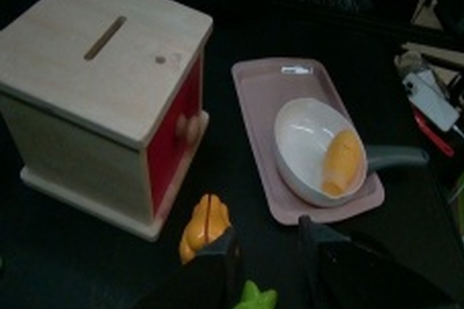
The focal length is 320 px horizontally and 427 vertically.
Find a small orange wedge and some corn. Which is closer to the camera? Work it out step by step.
Small orange wedge: pixel (203, 230), depth ≈ 27.1 cm
Corn: pixel (346, 166), depth ≈ 34.4 cm
Depths: 27.1 < 34.4
Closer to the camera: small orange wedge
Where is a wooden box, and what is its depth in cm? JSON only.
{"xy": [113, 86], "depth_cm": 23.4}
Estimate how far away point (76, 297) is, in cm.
26.3
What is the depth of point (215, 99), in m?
0.411
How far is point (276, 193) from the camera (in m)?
0.349
